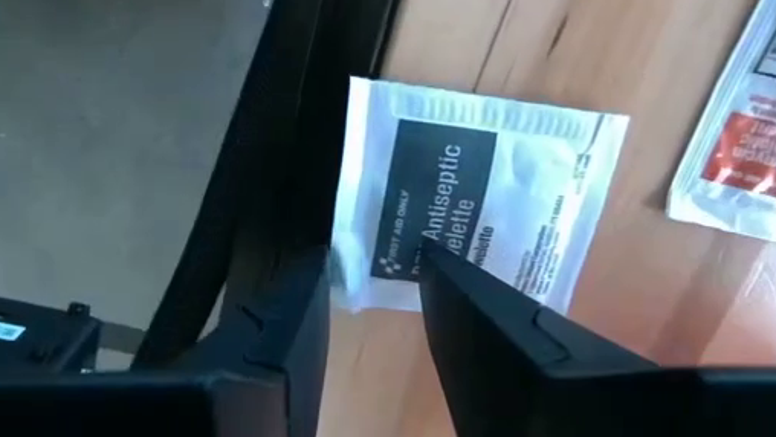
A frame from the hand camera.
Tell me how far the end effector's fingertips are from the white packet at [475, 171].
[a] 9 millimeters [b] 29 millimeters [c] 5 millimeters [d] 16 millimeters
[b]
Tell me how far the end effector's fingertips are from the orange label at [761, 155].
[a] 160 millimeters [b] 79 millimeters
[b]
